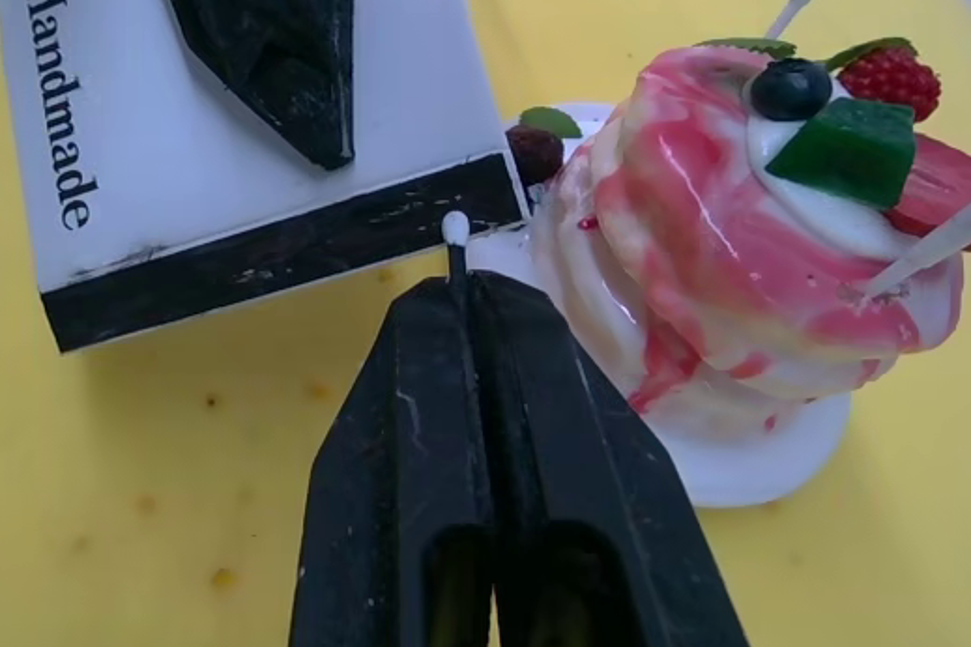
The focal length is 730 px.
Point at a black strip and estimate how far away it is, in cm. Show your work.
Position in the image: (390, 223)
Edge pixels: (52, 324), (514, 185)
Span in the image = sqrt((514 - 52)**2 + (324 - 185)**2) = 482 px
Physical span ~ 8.1 cm
Depth = focal length * physical span / span in the image = 730 * 8.1 / 482 = 12.3 cm
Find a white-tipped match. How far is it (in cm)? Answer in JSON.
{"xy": [457, 229], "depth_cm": 10.7}
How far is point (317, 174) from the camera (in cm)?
11.4
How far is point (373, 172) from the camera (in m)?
0.112
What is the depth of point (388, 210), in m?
0.112
